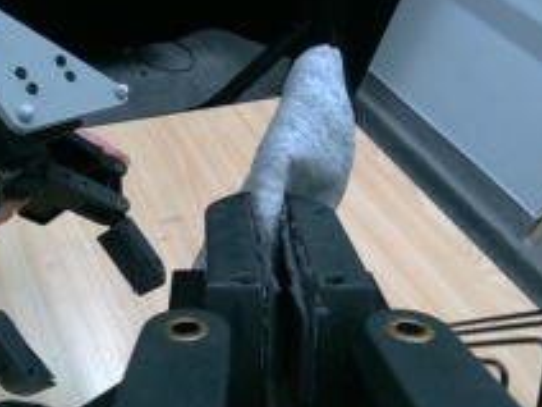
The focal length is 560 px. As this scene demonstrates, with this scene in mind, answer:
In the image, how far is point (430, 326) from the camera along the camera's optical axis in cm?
7.2

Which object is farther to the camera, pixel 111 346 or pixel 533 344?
pixel 533 344

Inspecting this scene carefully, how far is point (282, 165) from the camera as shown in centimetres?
11.8

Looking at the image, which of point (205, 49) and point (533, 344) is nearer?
point (533, 344)

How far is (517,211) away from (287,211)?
5.296 feet

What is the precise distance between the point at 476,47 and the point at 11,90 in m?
1.569

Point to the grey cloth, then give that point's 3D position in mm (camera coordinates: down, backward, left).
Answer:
(305, 139), at (-14, -124, -7)

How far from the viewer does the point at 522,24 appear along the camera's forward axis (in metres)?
1.454

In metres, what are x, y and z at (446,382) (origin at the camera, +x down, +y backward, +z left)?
(0.019, -0.061, -0.018)

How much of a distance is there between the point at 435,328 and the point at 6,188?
0.745ft

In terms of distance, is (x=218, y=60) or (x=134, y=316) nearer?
(x=134, y=316)

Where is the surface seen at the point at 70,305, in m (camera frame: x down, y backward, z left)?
(0.080, -0.419, 0.156)

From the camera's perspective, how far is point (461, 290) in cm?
53.8

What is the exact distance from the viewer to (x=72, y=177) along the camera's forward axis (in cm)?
26.7

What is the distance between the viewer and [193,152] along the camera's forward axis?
0.587m

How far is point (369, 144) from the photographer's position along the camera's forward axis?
67.4 centimetres

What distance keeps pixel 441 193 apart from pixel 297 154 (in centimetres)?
159.3

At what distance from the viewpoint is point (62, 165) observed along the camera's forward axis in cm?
27.2
